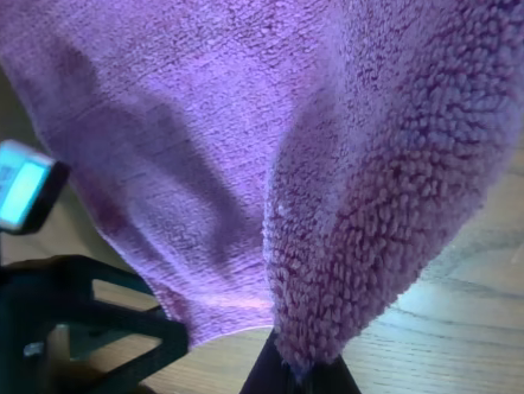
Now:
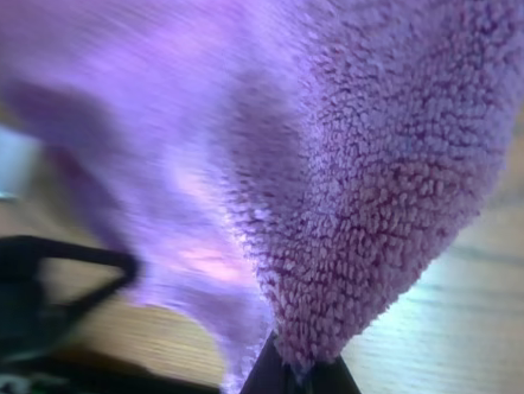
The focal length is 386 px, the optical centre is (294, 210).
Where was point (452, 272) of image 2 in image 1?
[466, 308]
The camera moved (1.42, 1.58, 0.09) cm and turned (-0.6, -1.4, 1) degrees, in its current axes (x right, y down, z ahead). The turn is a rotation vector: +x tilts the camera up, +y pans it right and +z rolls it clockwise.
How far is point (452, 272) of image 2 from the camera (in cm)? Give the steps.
Same point in image 1: (466, 308)
Lens distortion: small
Corrected for the turn = (466, 308) rotated by (0.6, 1.4, -1) degrees = (479, 302)
Shift in y = 302 − 272 = 30 px
Pixels from centre = 302 − 210 = 92 px
Depth = (focal length × move down − pixels from centre × move ahead) ÷ shift = (386 × 1.58 − 92 × 0.09) ÷ 30 = (609.88 − 8.28) ÷ 30 = 601.6 ÷ 30 = 20.1 cm
